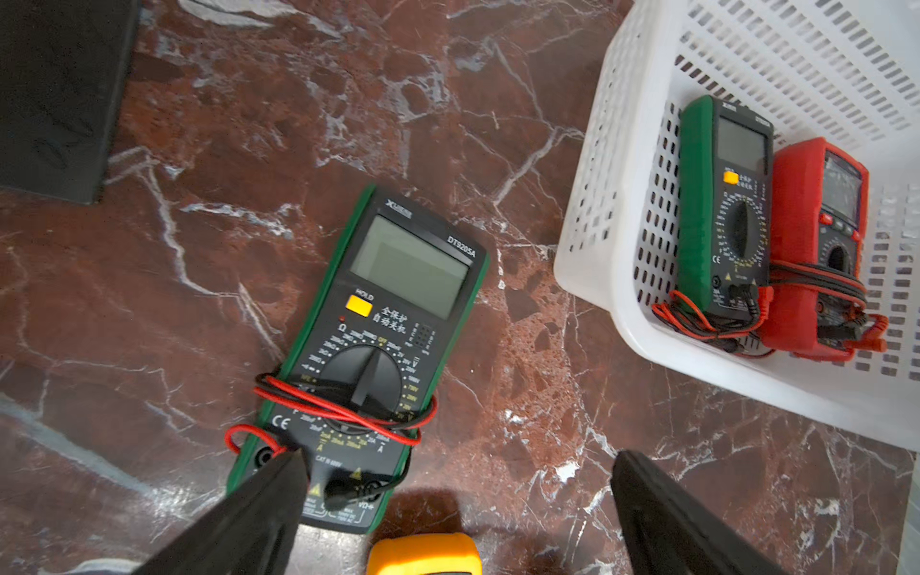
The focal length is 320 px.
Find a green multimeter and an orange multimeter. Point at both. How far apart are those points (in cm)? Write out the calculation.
Green multimeter: pixel (726, 136), depth ≈ 26.5 cm
Orange multimeter: pixel (426, 554), depth ≈ 19.1 cm
Difference in the image plane ≈ 35.7 cm
Depth difference = 26.5 - 19.1 = 7.4 cm
Distance = √(difference in the image plane² + depth difference²) = √(35.7² + 7.4²) = 36.5 cm
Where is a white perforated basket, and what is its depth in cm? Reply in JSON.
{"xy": [812, 63], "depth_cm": 24.1}
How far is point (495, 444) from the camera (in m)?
0.235
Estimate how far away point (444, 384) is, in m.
0.222
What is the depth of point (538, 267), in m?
0.247
